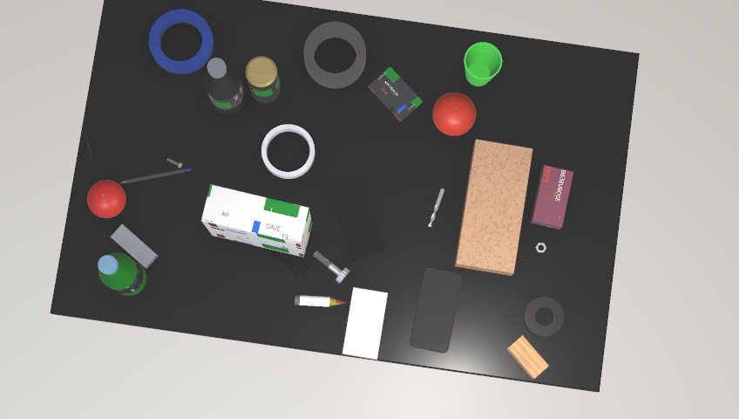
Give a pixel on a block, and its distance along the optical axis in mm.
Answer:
[527,357], 2505 mm

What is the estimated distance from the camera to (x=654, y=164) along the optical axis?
3.251 metres

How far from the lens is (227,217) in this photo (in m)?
2.366

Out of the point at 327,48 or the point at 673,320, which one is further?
the point at 673,320

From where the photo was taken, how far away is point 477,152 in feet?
8.333

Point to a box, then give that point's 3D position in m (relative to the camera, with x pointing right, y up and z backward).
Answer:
[257, 220], at (-0.180, -0.017, -2.366)

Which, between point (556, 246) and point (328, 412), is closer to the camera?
point (556, 246)

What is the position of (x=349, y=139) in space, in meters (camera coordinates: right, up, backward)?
(-0.036, 0.123, -2.589)

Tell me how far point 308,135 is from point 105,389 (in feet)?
3.012

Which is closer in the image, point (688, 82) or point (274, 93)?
point (274, 93)

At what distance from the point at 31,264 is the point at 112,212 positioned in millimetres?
753

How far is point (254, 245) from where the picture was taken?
2561mm

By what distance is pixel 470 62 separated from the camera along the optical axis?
8.482 ft

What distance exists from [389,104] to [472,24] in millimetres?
754

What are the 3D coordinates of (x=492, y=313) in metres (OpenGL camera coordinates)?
(0.213, -0.180, -2.549)

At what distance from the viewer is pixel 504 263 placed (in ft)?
8.247

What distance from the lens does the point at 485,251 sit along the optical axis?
2.516 m

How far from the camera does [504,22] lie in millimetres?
3292

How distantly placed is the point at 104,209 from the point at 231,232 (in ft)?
0.782
